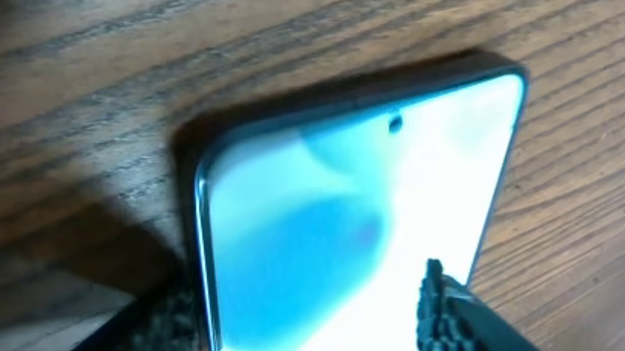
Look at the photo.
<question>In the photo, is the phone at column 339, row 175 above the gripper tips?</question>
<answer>yes</answer>
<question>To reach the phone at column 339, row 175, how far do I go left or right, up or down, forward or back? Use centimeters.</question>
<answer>0.6cm to the right, 2.3cm up, 0.7cm forward</answer>
